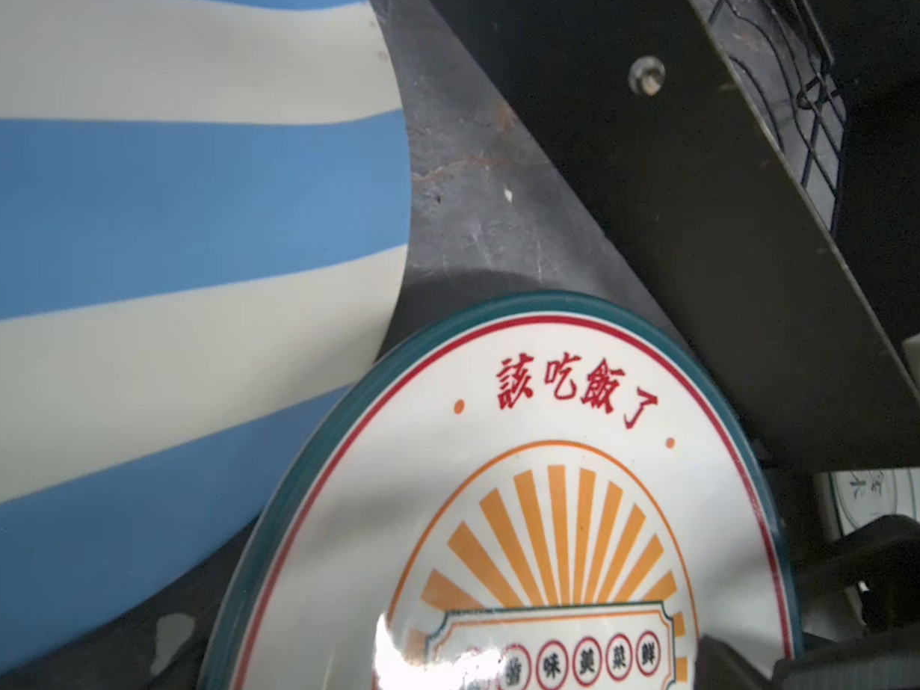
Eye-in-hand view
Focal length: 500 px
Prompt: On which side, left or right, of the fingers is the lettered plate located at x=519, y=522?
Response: right

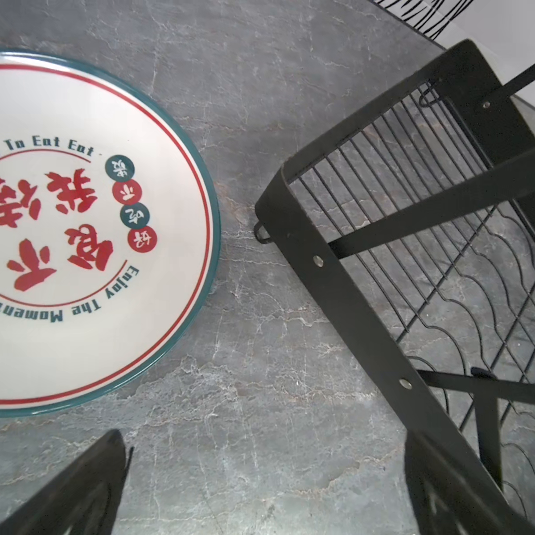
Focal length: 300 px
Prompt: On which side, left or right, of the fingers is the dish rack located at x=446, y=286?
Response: right

